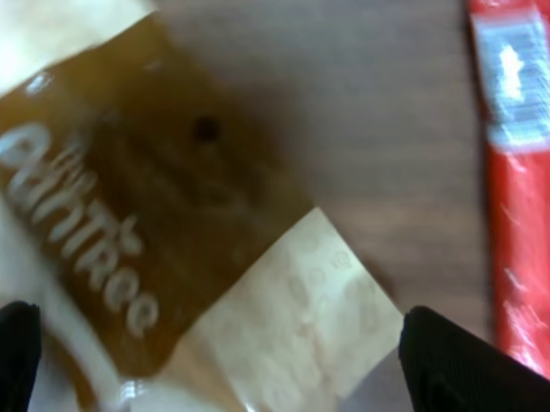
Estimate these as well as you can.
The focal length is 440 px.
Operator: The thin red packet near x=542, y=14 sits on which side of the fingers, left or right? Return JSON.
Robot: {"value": "right"}
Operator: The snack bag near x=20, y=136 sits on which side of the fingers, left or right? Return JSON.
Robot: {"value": "left"}
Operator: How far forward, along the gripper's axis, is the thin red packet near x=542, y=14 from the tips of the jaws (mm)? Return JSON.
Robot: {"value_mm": 47}
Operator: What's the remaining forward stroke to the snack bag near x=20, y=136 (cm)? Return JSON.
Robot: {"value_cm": 3.7}
